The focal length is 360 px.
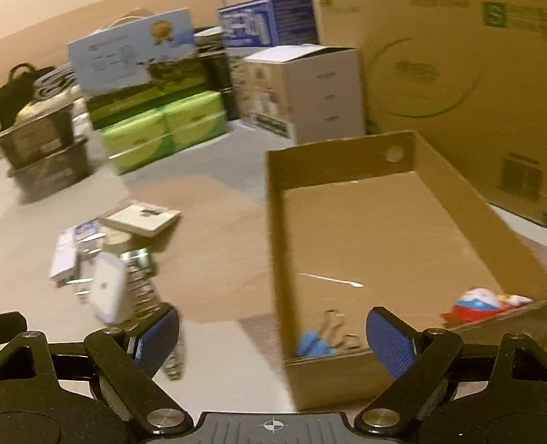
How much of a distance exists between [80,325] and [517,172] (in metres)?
0.529

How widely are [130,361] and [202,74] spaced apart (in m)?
0.793

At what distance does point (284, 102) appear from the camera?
48.5 centimetres

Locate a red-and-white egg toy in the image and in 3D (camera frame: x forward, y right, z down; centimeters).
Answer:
[478, 302], at (24.4, 15.6, 6.1)

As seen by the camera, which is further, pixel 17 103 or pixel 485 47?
pixel 17 103

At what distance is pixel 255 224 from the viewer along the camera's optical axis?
1.540 feet

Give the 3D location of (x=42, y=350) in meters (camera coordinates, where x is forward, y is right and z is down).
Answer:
(0.071, -0.055, 0.031)

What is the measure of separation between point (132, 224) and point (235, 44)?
0.456 metres

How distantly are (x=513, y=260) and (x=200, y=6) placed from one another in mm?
1997

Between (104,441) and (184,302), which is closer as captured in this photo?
(104,441)

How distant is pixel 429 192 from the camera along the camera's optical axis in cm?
45.8

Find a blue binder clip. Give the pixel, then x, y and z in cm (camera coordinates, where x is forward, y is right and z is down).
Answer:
(313, 344), at (28.2, 3.2, 9.8)

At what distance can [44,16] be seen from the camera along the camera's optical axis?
1.343 m

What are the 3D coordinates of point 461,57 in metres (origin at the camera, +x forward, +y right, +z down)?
(0.357, 0.220, -0.192)

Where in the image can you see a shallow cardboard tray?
(279, 258)

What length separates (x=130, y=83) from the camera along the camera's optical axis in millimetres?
692

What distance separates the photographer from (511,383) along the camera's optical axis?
5.9 cm

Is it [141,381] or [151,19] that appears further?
[151,19]

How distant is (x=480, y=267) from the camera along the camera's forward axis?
0.330m

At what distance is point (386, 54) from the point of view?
45.5 cm

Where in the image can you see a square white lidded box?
(108,287)
